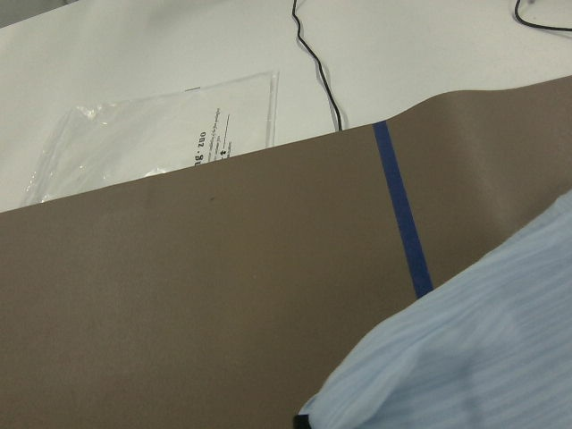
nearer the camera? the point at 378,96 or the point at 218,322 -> point at 218,322
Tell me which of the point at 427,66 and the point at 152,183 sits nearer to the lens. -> point at 152,183
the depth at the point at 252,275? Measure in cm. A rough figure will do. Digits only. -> 27
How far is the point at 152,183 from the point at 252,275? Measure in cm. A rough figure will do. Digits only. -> 13
